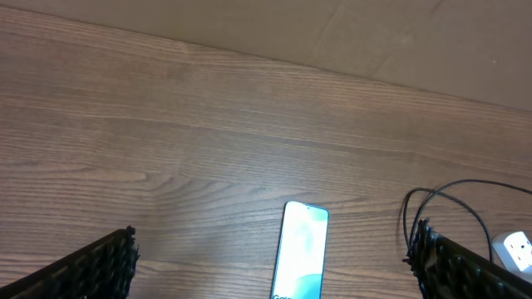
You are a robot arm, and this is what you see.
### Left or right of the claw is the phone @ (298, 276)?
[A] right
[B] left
[A]

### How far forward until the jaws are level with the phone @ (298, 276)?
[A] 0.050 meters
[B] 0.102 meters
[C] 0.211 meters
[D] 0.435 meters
[C]

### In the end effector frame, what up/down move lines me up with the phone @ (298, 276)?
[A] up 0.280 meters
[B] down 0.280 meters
[B]

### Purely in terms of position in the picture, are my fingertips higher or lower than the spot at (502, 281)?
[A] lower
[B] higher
[B]

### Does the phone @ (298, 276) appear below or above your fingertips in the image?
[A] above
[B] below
[B]

